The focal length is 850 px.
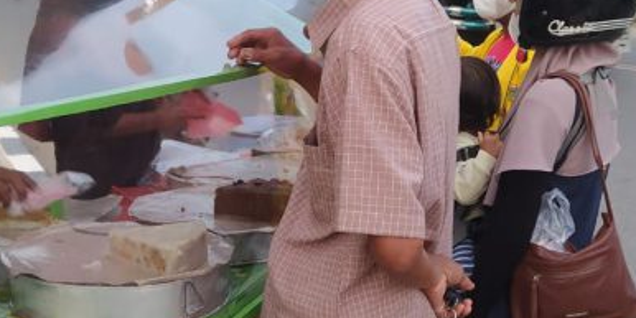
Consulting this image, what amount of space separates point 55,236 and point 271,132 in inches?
48.7

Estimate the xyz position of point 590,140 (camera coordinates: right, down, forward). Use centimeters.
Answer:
(68, -5, 216)

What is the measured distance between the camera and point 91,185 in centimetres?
281

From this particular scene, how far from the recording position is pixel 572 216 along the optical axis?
226 centimetres

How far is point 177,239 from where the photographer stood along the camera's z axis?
1.92 metres

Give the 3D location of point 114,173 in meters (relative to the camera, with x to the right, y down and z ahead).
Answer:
(-0.70, 0.05, 2.92)

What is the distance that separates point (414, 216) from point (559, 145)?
829mm

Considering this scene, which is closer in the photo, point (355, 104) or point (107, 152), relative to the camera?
point (355, 104)

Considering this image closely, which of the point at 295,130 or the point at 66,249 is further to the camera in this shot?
the point at 295,130

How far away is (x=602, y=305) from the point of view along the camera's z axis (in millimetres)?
2198

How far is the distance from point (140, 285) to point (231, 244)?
1.63ft

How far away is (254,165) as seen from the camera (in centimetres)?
287

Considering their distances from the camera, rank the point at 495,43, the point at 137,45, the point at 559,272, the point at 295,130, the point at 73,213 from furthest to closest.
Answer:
1. the point at 495,43
2. the point at 295,130
3. the point at 73,213
4. the point at 559,272
5. the point at 137,45

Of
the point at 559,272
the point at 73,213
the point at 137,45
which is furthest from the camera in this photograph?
the point at 73,213

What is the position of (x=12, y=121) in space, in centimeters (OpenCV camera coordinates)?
(-44, -5, 121)

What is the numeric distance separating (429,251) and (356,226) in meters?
0.35

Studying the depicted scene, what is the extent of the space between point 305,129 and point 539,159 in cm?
115

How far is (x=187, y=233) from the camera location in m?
1.98

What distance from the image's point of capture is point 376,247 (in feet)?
4.83

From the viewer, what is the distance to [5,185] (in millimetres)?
2259

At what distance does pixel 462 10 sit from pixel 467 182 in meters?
8.05

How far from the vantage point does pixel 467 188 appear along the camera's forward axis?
2418 millimetres

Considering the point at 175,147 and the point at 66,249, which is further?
the point at 175,147
